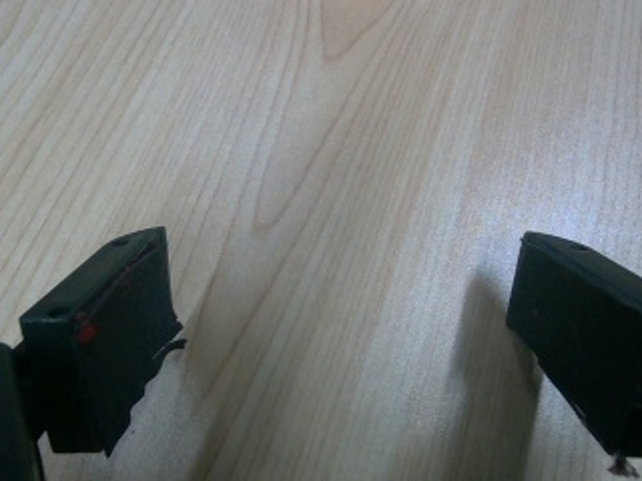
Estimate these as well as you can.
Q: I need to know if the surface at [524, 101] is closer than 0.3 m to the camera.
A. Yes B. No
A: A
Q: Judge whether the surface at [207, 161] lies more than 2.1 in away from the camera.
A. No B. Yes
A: B
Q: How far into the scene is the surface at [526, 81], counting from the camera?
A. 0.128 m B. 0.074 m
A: A
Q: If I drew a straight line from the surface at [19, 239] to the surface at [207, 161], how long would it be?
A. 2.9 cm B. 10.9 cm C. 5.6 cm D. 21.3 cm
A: C
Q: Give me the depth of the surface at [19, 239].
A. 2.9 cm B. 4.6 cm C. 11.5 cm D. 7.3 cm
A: C
